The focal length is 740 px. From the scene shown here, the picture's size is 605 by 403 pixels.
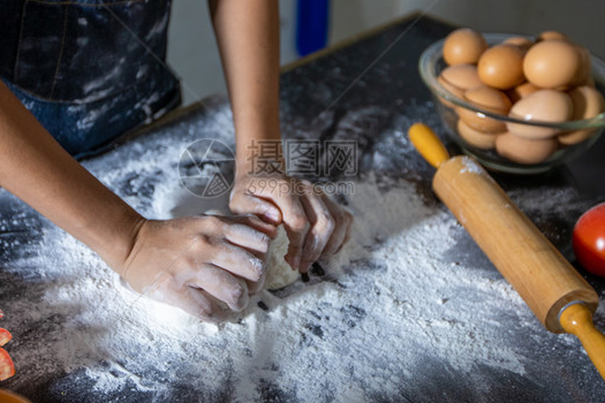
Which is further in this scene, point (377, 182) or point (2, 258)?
point (377, 182)

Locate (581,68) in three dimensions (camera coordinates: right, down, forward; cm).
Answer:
(39, -19, 104)

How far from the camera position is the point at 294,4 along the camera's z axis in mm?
2592

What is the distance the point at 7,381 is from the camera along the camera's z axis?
72 centimetres

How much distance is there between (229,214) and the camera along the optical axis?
89 cm

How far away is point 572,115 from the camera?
102 centimetres

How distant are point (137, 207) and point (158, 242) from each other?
0.17 m

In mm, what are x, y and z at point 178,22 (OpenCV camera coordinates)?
(-387, -558, 2253)

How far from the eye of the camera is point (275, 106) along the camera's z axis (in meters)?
1.07

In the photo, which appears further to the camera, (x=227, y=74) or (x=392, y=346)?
(x=227, y=74)

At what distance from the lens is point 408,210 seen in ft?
3.31

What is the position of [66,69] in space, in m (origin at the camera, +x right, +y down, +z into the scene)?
(-0.34, -0.19, 1.03)

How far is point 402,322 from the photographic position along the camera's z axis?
0.83 m

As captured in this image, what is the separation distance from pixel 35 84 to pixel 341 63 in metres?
0.56

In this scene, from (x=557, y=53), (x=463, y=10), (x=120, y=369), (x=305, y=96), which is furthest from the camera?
(x=463, y=10)

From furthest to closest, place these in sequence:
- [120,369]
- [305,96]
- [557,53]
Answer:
[305,96], [557,53], [120,369]

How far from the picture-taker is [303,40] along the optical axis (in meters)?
2.64

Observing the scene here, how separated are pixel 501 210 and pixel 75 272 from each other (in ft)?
1.67

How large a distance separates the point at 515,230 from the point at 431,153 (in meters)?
0.20

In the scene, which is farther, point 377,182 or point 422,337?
point 377,182

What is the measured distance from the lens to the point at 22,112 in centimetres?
80

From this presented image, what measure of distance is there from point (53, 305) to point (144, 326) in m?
0.11

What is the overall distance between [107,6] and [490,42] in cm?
62
